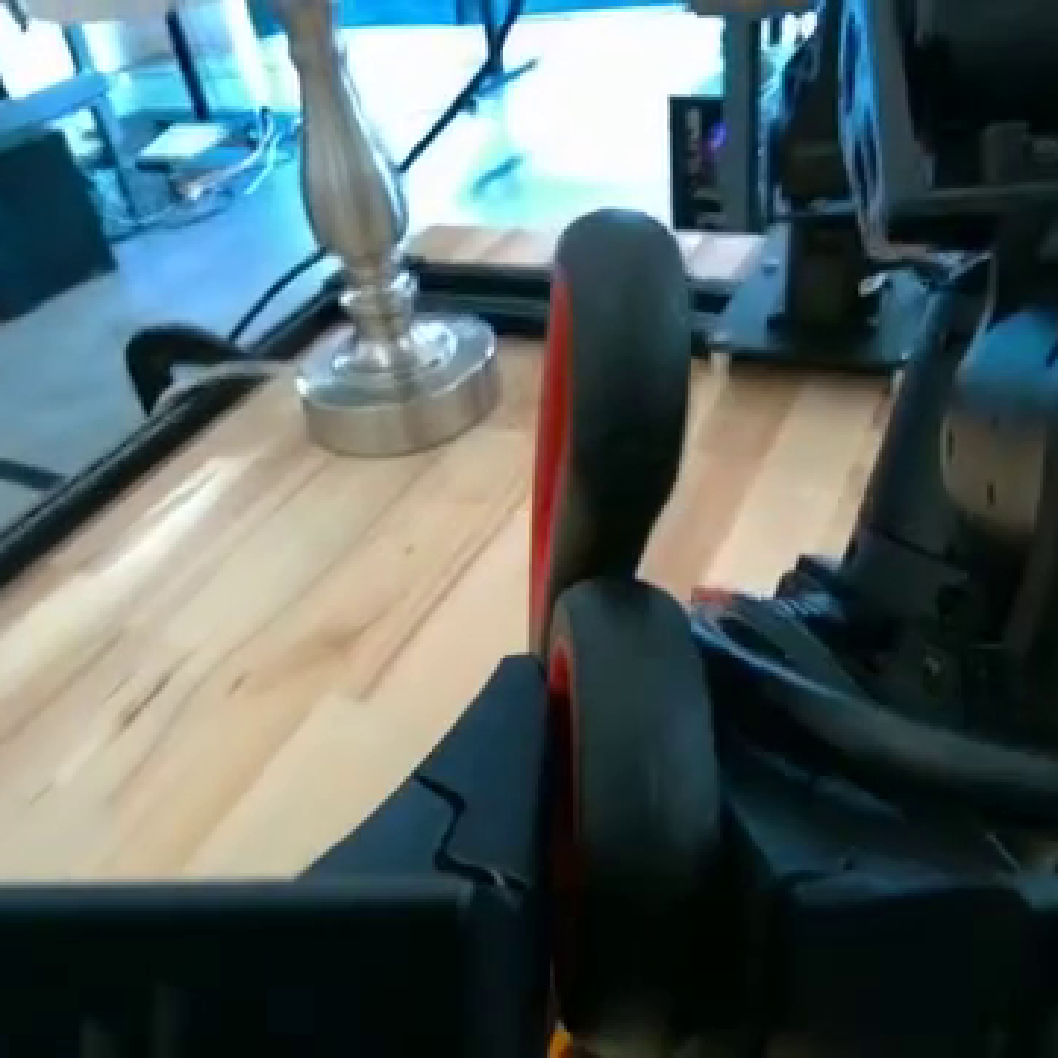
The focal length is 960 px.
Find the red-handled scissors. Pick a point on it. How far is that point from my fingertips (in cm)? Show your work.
Where the fingertips would meet: pixel (597, 703), depth ≈ 11.0 cm
Red-handled scissors: pixel (609, 442), depth ≈ 8.2 cm
Forward = object depth - fingertip depth = 8.2 - 11.0 = -2.8 cm
Right of the fingertips ≈ -0.1 cm
Down from the fingertips ≈ -2.7 cm
Distance = sqrt(forward^2 + right^2 + down^2) = sqrt((-2.8)^2 + (-0.1)^2 + (-2.7)^2) = 3.9 cm
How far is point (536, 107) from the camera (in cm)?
375.7
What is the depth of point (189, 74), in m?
3.92
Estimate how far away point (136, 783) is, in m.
0.40
